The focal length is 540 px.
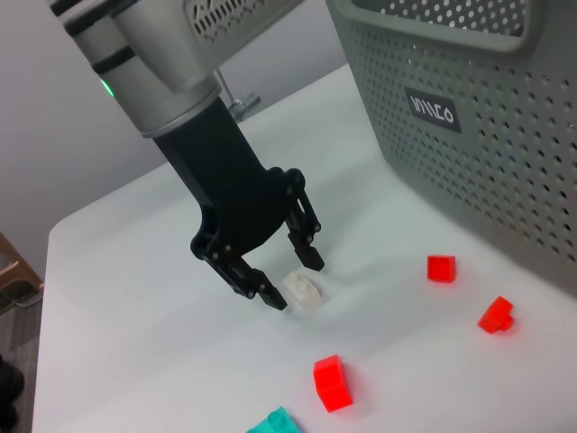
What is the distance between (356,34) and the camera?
1.241ft

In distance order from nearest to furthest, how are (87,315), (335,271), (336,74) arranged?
(335,271), (87,315), (336,74)

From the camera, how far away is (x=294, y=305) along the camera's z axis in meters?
0.403

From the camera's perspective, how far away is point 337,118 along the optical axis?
24.66 inches

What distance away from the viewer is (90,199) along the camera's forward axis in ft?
2.671

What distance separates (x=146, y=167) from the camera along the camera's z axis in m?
0.810

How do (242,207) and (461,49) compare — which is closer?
(461,49)

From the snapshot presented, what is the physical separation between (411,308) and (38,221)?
0.646 metres

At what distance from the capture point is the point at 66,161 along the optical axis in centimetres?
77.6

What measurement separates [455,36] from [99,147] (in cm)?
62.6

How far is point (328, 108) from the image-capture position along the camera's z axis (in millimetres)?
660

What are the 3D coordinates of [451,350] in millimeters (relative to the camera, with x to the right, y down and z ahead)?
(91, 76, 319)

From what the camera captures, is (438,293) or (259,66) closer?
(438,293)

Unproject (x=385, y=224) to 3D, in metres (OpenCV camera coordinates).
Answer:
(0.074, 0.003, 0.437)

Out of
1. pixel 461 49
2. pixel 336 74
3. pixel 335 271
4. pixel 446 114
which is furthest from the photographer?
pixel 336 74

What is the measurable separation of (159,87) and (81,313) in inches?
12.27

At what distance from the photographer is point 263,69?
780 mm

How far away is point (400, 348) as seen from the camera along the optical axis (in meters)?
0.334

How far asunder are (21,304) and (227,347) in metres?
2.000

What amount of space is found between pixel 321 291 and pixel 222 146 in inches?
5.83

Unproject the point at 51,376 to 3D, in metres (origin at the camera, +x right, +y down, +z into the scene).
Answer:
(-0.198, 0.128, 0.453)

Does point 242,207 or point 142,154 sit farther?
point 142,154

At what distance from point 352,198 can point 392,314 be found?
0.492 feet
